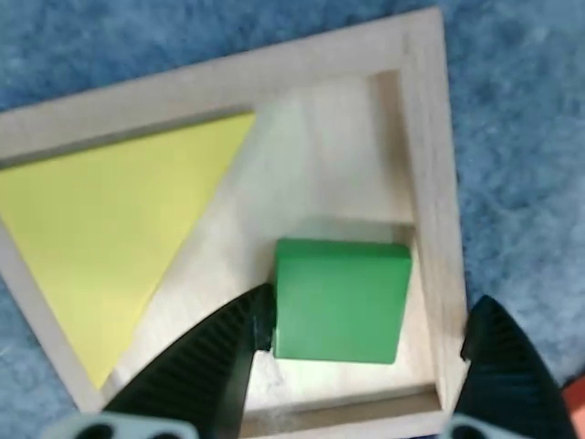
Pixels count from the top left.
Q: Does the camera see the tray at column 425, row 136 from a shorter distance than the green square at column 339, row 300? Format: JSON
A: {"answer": true}
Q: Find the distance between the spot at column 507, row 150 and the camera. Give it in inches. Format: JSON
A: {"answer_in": 3.9}
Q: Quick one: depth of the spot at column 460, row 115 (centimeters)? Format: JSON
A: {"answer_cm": 9.6}
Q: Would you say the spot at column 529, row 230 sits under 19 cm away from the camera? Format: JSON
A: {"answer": true}
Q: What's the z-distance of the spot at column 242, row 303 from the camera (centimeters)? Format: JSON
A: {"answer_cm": 10.9}
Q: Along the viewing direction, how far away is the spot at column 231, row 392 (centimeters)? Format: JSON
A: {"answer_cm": 8.8}
